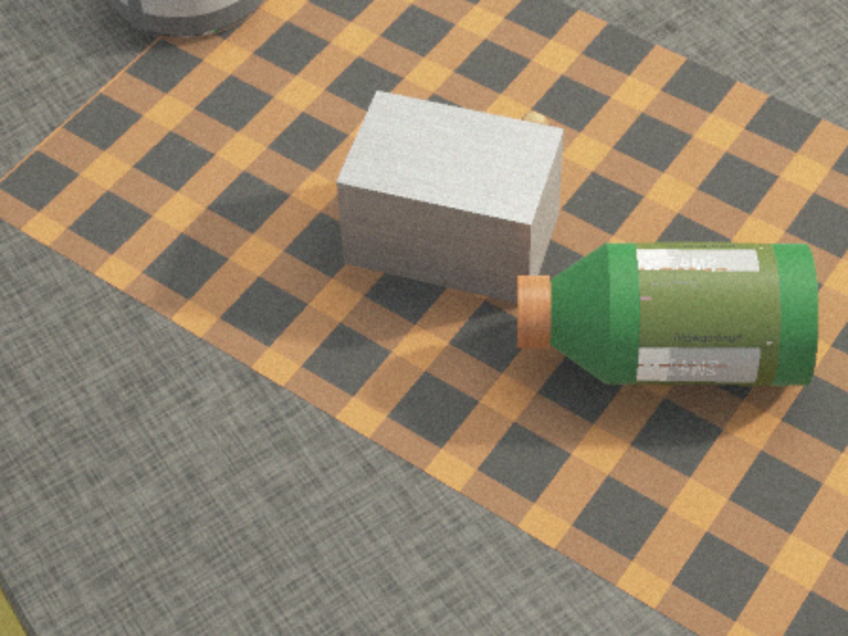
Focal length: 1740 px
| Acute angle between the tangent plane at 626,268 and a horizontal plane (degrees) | 2° |
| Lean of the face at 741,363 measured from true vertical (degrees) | 10° |
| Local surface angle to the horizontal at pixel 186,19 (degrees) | 90° |
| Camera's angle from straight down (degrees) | 36° |
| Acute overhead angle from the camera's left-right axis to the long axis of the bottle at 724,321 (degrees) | 2° |
